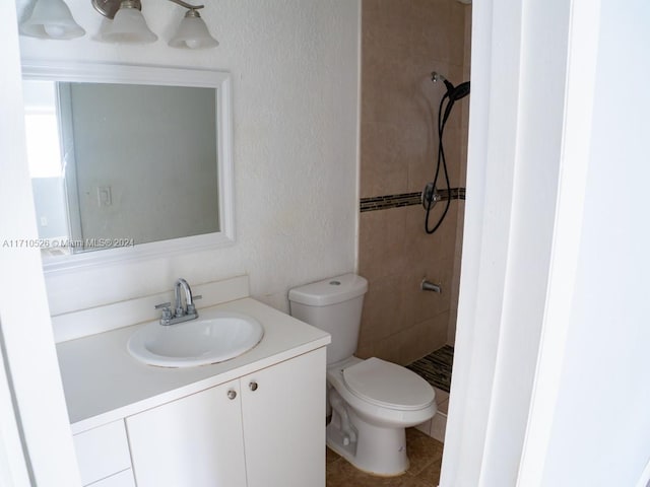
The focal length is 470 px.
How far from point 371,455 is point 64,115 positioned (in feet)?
6.04

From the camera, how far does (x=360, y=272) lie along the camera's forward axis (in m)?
2.45

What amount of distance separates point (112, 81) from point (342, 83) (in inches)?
40.7

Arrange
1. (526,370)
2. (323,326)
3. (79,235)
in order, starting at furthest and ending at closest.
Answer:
(323,326), (79,235), (526,370)

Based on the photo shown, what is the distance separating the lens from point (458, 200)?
3.07 m

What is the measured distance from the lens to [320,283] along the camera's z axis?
2199 mm

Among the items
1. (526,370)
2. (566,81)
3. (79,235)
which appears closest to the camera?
(566,81)

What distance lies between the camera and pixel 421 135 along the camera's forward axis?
268 cm

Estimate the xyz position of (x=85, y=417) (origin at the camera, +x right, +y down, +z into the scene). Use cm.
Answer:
(-60, 43, 117)

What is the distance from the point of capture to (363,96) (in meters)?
2.29

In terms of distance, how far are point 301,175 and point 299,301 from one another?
57cm

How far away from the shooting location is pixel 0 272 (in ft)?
1.52

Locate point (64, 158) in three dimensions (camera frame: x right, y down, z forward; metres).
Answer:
(-0.83, -0.27, 1.49)

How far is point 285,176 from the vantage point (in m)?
2.05

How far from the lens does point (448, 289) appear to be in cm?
314

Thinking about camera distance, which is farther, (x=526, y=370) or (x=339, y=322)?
(x=339, y=322)

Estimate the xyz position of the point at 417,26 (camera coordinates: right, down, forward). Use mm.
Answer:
(498, -1163, 2521)

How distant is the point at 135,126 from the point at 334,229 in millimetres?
1023

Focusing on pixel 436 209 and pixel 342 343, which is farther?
pixel 436 209

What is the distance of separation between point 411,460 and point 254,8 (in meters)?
2.09

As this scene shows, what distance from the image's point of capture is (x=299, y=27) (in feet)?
6.47

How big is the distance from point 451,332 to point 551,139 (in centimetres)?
295

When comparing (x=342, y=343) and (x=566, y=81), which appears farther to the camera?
(x=342, y=343)
